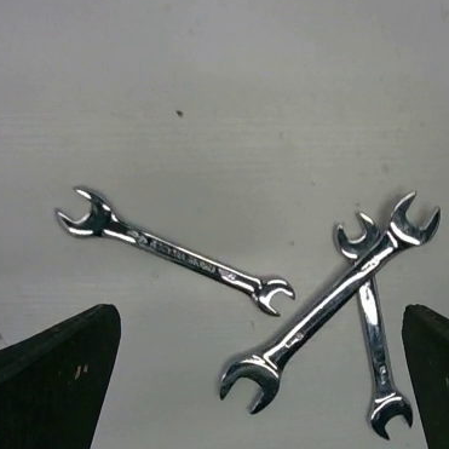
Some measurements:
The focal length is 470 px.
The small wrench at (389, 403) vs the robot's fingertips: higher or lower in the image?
lower
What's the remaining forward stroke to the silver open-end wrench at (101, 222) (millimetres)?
roughly 108 millimetres
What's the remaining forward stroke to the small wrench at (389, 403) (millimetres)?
roughly 48 millimetres
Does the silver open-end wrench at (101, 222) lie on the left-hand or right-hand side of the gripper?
left
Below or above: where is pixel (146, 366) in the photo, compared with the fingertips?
below
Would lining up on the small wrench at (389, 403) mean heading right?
yep
